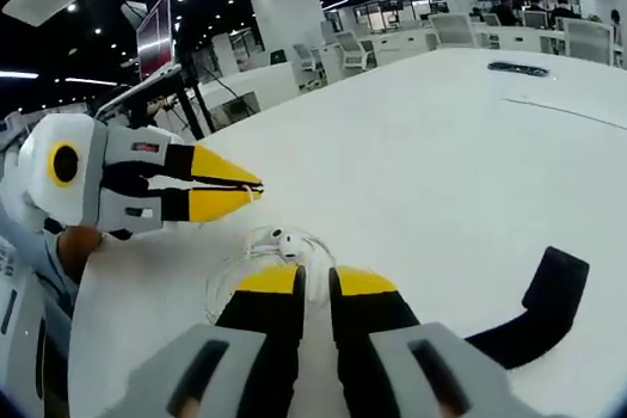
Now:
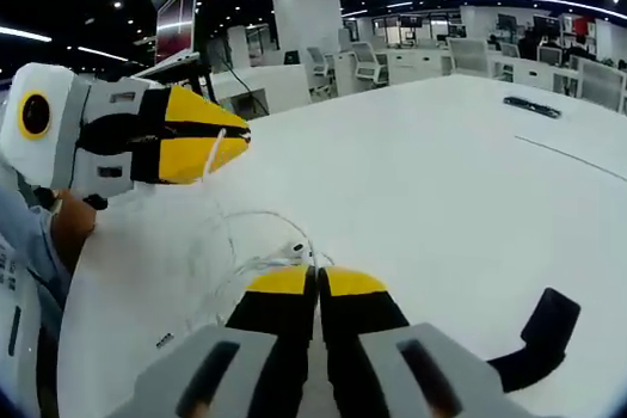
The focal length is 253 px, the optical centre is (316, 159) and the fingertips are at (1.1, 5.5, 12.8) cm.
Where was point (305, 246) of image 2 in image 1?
[284, 232]
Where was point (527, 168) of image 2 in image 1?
[516, 127]
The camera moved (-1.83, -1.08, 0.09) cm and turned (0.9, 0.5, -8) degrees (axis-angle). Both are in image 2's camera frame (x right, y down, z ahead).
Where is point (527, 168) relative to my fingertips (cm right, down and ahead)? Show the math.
In image 1: (516, 127)
Lens distortion: too large to triangulate
Depth by eye ≈ 21.7 cm
Right of the camera ≈ 24.3 cm
Down from the camera ≈ 1.1 cm
Offset = (right, down, depth) - fingertips = (24.3, 1.1, 21.7) - (1.1, 5.5, 12.8) = (23.2, -4.4, 8.9) cm
Between the fingers? no
